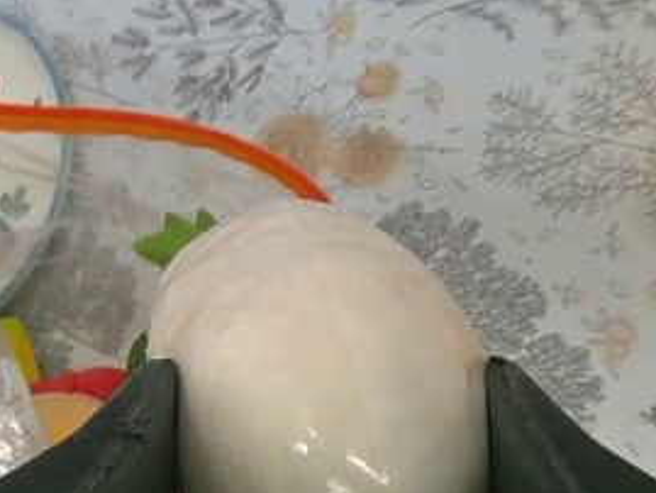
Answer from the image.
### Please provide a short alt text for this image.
A rounded white object held between gripper fingers over a floral-patterned surface.

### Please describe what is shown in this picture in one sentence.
A dark gripper holds a smooth, rounded white object above a pale surface with a floral pattern, with part of a plate and some colorful items visible at the left.

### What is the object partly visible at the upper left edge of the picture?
A white plate with a blue rim

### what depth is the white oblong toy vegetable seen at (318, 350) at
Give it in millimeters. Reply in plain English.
From where the picture was taken, the white oblong toy vegetable seen at (318, 350) is about 130 mm away.

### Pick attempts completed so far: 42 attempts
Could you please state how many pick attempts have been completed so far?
A total of 42 attempts have been completed so far.

